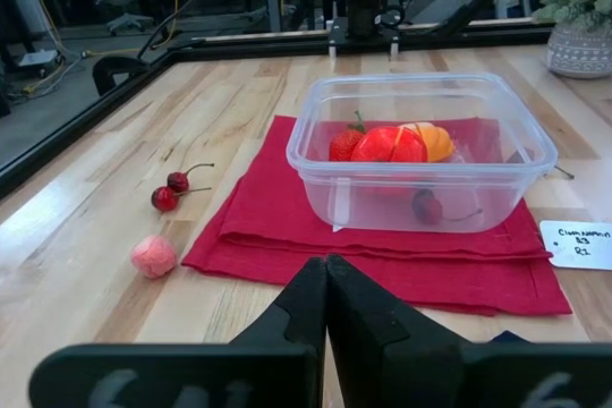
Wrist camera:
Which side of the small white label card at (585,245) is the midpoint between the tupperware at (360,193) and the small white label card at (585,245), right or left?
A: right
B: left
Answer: B
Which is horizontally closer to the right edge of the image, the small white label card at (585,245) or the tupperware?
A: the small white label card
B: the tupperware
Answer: A
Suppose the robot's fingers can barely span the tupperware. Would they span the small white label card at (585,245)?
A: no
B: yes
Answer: B
